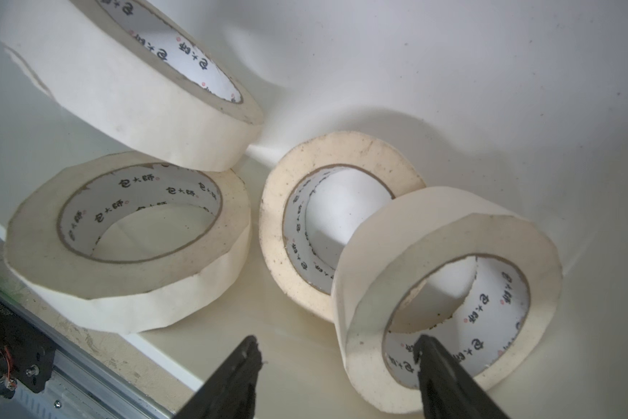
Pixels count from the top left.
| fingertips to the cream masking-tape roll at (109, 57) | 14.5 centimetres |
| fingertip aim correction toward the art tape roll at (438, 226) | right by 3.9 centimetres; up by 4.0 centimetres |
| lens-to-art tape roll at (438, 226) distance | 9.8 centimetres |
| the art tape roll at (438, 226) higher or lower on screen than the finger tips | higher |
